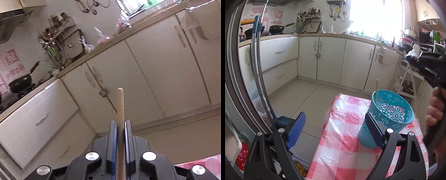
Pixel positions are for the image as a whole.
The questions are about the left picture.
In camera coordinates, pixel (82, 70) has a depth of 1.231 meters.
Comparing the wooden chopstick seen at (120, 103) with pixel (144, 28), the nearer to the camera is the wooden chopstick seen at (120, 103).
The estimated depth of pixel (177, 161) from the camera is 0.808 meters.
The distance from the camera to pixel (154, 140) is 1.098 meters.
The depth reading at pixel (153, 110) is 1.163 meters.
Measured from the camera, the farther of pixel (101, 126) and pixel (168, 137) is pixel (101, 126).
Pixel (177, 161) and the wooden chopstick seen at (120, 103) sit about 0.876 meters from each other.
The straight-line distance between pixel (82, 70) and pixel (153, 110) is 0.631 meters.
